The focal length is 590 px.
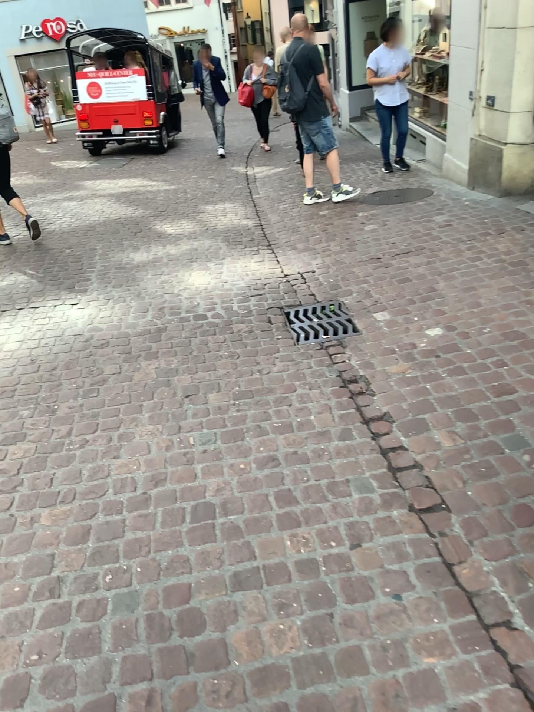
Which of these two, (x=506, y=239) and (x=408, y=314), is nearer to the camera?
(x=408, y=314)

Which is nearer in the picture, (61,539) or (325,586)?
(325,586)

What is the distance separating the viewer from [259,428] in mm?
2502

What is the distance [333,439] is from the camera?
7.89 feet

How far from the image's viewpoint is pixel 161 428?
254 centimetres

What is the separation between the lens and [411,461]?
2.23m

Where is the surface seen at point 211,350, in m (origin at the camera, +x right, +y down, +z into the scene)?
(-0.29, 0.01, 3.18)

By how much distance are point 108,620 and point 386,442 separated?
3.99 feet

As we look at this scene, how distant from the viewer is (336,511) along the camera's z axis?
2.03m

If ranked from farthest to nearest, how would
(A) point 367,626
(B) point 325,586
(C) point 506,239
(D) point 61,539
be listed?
(C) point 506,239 → (D) point 61,539 → (B) point 325,586 → (A) point 367,626

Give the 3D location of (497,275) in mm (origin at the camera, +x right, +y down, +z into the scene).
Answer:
(1425, -448, 3625)

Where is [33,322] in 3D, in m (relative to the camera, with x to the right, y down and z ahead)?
(-1.43, -0.16, 3.64)

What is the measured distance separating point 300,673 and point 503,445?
3.82 ft

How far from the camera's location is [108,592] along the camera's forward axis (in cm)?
177

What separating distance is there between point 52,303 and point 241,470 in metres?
2.26

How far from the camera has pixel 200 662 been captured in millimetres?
1562

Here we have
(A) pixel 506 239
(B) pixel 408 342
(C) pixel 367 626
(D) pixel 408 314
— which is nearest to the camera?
(C) pixel 367 626

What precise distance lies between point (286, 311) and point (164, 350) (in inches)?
32.5

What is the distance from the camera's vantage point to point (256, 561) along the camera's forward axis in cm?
185

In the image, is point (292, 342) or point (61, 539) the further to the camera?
point (292, 342)

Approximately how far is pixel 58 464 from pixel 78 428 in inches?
9.8

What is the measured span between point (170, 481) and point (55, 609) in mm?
615

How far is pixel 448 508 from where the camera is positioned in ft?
6.53
